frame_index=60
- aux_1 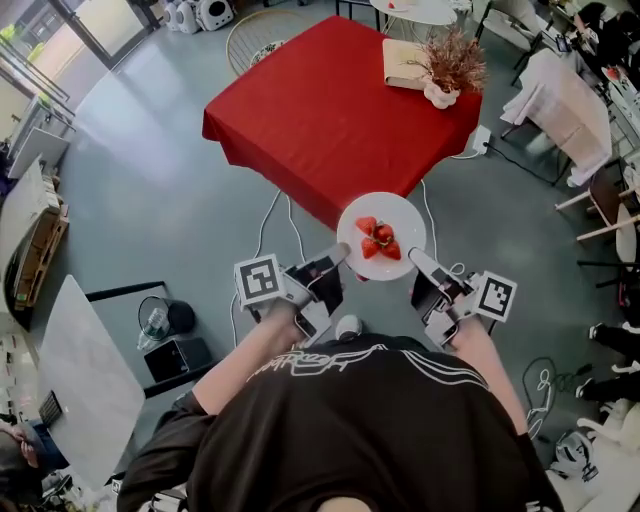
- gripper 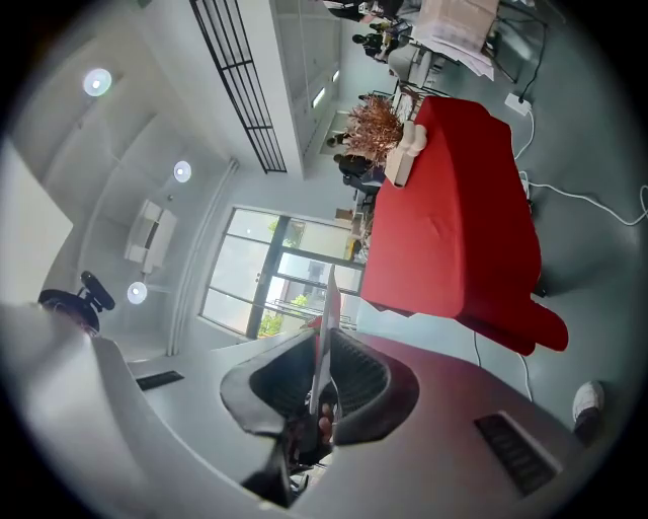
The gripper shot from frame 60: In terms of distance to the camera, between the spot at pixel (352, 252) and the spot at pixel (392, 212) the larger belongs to the spot at pixel (352, 252).
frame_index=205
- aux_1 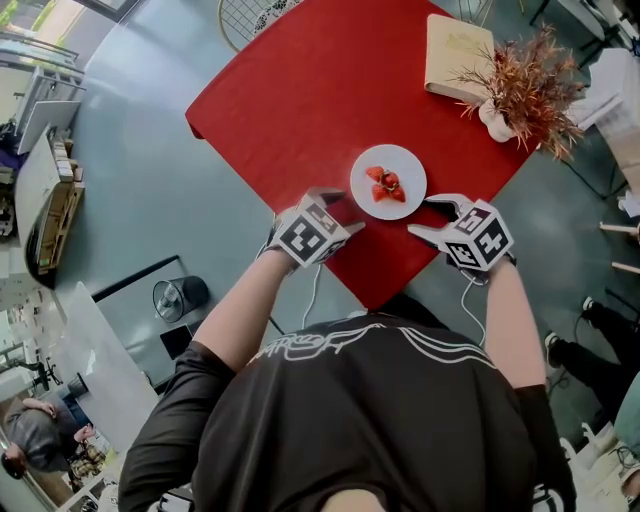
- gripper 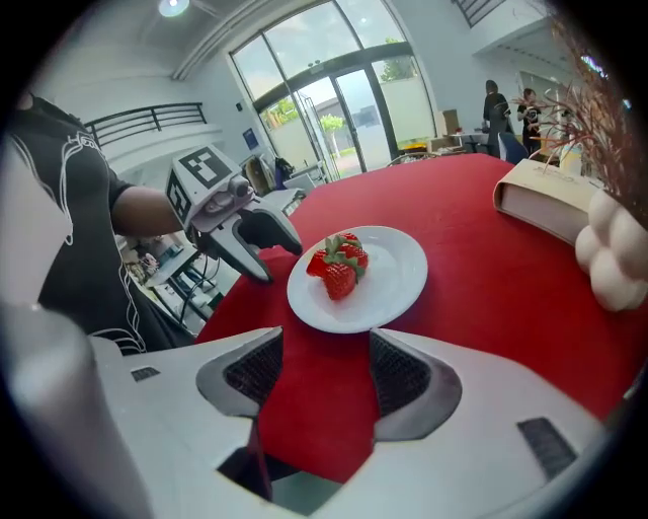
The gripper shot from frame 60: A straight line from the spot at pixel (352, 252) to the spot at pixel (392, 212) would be 3.41 meters long.
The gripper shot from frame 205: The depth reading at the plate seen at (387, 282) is 0.15 meters.
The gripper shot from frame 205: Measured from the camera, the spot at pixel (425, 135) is 2.36 meters away.
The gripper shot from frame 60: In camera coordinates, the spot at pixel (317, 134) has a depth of 4.75 meters.
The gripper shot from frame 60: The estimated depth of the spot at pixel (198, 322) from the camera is 3.61 meters.
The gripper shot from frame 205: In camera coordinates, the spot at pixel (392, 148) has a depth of 2.72 meters.
